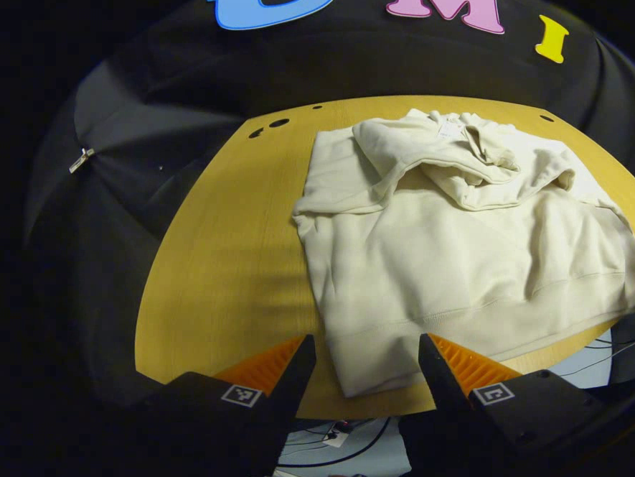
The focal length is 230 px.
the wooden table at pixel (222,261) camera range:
261 mm
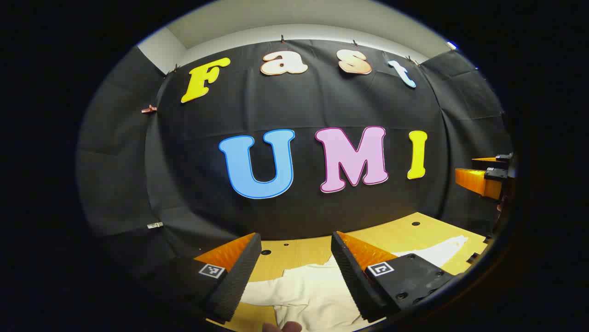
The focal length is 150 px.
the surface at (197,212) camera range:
617 mm
